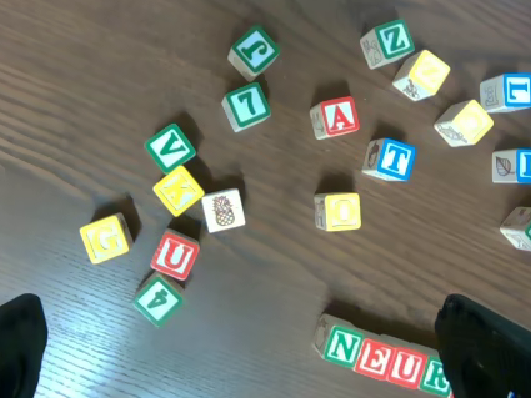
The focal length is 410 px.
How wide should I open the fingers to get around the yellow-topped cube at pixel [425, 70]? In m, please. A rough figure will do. Roughly 0.04m.
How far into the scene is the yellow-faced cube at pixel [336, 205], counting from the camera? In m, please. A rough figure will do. Roughly 0.34m.
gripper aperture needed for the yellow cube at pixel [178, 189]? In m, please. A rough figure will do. Roughly 0.03m.
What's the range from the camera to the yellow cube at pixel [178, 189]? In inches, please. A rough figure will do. Roughly 13in.
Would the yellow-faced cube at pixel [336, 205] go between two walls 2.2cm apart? No.
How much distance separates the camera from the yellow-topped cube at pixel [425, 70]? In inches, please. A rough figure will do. Roughly 14in.
